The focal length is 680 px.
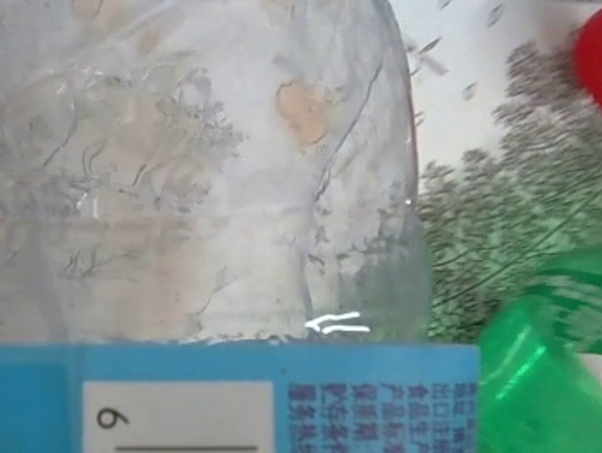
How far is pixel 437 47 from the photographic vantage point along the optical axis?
0.18 metres

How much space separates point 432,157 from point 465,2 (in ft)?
0.14

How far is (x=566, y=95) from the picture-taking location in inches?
7.84

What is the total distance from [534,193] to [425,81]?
45 mm

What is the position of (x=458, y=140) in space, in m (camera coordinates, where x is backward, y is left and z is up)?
(-0.185, -0.040, 0.022)

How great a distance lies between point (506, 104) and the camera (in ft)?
0.63

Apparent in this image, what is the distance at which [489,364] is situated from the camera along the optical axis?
0.516 ft

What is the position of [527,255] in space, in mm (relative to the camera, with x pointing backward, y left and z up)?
(-195, -61, -8)

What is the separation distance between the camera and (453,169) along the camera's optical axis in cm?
18.4

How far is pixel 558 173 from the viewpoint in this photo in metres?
0.20

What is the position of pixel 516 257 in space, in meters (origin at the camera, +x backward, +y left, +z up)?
(-0.193, -0.058, -0.009)

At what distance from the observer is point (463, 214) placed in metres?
0.19

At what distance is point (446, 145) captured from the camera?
7.22 inches

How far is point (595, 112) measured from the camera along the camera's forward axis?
0.20 meters
